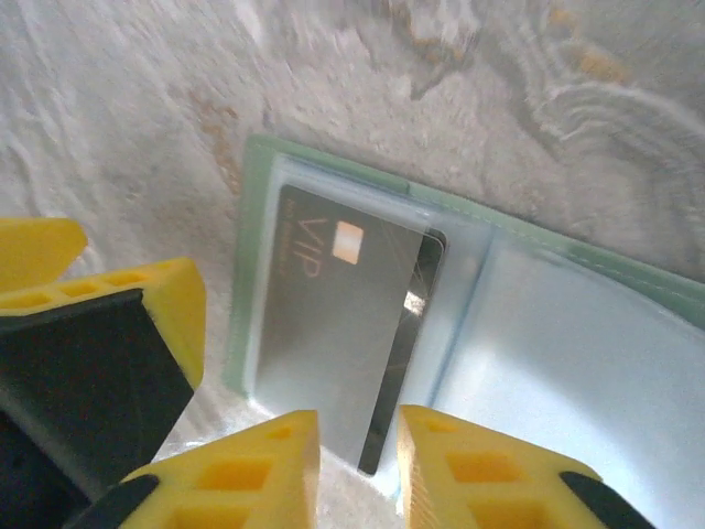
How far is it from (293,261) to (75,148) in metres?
0.16

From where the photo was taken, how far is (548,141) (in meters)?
0.10

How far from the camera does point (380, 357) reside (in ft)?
0.42

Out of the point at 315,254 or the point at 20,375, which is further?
the point at 315,254

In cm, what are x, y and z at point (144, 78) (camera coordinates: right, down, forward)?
(-8.8, -7.8, 17.9)

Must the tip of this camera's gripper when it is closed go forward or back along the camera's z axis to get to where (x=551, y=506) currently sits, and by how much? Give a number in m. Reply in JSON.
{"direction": "back", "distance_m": 0.036}

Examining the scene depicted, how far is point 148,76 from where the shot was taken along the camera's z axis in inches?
7.00

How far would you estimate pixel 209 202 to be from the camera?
0.17 metres

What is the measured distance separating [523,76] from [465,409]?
0.09m

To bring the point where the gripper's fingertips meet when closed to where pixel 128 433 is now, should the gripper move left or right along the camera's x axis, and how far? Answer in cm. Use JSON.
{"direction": "left", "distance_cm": 5.9}

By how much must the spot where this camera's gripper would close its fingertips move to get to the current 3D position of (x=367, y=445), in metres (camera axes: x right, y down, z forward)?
(0.003, 0.023, 0.045)

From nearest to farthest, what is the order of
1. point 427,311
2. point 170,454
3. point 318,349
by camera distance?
point 427,311 → point 318,349 → point 170,454

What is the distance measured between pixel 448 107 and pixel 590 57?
33 mm

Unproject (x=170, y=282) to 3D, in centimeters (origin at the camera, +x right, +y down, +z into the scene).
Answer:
(-5.2, 0.5, 12.1)

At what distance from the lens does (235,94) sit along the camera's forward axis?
0.15m

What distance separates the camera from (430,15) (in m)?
0.11

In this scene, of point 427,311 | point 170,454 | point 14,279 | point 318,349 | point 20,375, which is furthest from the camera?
point 170,454

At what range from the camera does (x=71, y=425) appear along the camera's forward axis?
3.83 inches

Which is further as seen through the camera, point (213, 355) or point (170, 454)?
point (170, 454)

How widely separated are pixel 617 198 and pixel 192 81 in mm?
149

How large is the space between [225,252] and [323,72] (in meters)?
0.08

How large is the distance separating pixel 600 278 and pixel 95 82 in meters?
0.22

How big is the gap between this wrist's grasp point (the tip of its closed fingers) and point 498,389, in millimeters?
40

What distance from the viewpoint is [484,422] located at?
114mm

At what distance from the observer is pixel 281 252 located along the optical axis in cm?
14.5

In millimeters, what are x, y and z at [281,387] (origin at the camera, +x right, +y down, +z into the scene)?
(-27, 45, 158)
